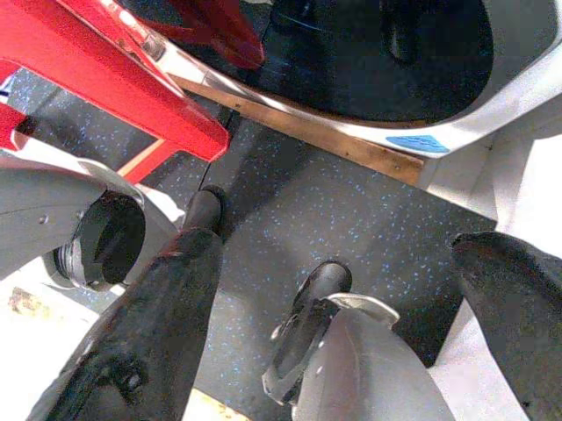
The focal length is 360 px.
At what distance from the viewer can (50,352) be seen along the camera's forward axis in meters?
0.731

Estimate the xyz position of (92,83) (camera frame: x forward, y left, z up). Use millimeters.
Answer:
(380, 204, 131)

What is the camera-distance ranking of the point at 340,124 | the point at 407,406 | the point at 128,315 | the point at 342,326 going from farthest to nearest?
the point at 340,124, the point at 342,326, the point at 407,406, the point at 128,315

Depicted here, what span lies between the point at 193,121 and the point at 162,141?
0.187 ft

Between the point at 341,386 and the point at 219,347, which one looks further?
the point at 219,347

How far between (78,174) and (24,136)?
0.593 metres

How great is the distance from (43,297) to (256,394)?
0.477 meters

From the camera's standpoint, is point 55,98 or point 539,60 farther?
point 55,98

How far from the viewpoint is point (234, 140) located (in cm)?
64.5

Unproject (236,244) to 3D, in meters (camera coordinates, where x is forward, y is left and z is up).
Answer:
(0.635, 0.082, -0.069)

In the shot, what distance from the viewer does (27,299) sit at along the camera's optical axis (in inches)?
29.76

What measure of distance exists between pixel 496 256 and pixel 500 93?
316mm

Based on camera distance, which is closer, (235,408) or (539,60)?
(539,60)

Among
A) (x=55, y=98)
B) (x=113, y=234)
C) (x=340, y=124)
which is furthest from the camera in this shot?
(x=55, y=98)

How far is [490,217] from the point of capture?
0.631 meters

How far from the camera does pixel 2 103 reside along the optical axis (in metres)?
0.692

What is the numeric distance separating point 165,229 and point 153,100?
0.576 feet

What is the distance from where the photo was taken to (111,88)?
1.308 feet

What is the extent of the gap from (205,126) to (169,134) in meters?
0.073

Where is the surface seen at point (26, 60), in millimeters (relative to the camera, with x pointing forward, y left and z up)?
(325, 234, 132)

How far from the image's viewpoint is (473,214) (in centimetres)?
58.5

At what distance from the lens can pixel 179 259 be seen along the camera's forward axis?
7.5cm

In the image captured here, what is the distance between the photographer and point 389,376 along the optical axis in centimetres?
16.5
